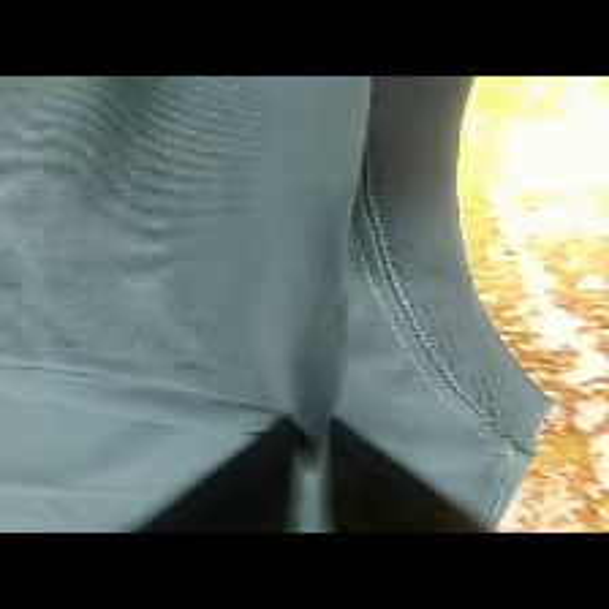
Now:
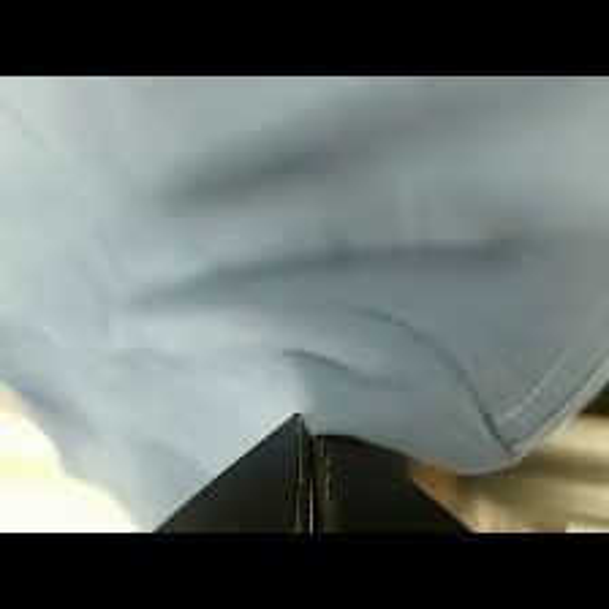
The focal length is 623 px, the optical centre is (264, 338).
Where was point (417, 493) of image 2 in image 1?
on the gripper
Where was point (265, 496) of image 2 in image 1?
on the gripper
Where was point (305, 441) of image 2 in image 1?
on the gripper
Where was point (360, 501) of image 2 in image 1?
on the gripper
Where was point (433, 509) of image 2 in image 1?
on the gripper
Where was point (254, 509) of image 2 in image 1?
on the gripper
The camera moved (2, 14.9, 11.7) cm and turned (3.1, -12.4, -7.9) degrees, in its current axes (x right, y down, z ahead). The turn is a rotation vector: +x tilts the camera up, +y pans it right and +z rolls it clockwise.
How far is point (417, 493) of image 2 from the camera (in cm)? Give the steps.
Same point in image 1: it moves with the camera, so can't triangulate
Depth ≈ 11.6 cm
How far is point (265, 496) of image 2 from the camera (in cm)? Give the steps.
Same point in image 1: it moves with the camera, so can't triangulate
Depth ≈ 11.4 cm
